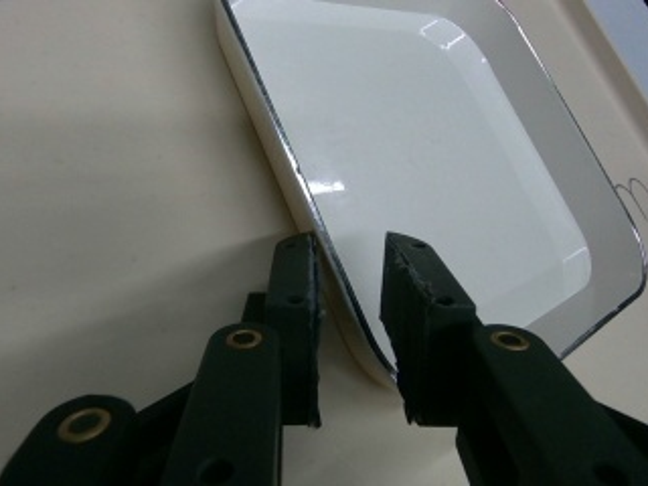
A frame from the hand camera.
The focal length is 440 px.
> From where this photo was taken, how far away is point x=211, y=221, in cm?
roughly 11.6 cm
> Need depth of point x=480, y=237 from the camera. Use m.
roughly 0.165 m
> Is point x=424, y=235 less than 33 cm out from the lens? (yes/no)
yes
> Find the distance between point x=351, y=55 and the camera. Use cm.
roughly 16.6 cm
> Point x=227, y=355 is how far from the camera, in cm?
roughly 6.4 cm
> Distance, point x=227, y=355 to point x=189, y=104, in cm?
roughly 8.7 cm
